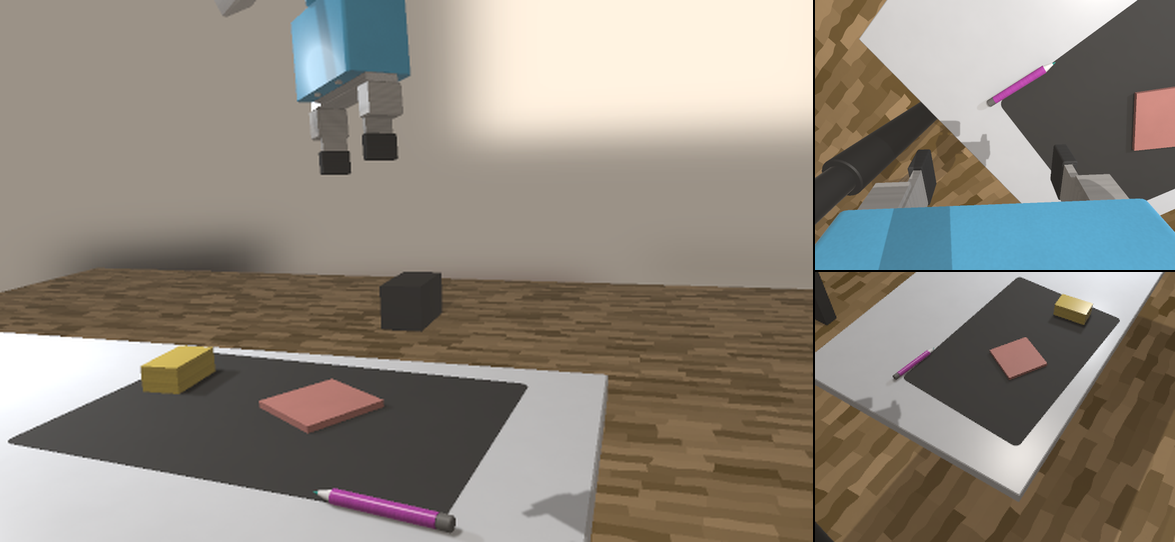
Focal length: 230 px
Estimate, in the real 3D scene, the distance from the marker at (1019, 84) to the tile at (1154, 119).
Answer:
21.5 cm.
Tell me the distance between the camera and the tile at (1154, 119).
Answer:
35.0 cm.
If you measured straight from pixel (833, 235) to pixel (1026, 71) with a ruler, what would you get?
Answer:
33.5 cm.
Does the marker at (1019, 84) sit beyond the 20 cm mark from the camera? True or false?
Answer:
True.
